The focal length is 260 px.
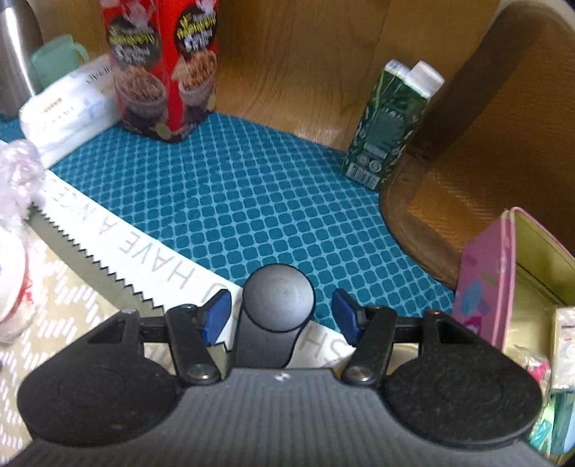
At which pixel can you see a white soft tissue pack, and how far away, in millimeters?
(68,104), 197 millimeters

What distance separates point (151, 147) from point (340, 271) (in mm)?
221

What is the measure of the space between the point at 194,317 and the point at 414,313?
0.17 m

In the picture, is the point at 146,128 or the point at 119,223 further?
the point at 146,128

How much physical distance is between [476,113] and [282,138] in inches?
8.36

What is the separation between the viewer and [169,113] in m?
0.23

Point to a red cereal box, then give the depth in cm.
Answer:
[164,65], 18.0 cm

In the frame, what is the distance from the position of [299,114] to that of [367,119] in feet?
0.35

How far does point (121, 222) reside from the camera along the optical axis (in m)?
0.20

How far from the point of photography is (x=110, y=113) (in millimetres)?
243

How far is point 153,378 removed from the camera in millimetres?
50

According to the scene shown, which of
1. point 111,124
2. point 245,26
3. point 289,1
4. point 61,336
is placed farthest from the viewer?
point 111,124

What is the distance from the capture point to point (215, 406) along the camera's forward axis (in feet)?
0.15

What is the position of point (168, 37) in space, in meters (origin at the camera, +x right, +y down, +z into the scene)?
(-0.091, -0.156, 0.161)

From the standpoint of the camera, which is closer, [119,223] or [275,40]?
[119,223]

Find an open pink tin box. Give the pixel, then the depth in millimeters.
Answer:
(485, 277), 155 millimeters

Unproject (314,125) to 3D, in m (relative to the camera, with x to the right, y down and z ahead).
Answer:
(0.040, -0.123, 0.293)

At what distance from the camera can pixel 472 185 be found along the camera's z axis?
24.5 cm

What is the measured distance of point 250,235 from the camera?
8.13 inches

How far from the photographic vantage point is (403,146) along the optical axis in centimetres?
21.3
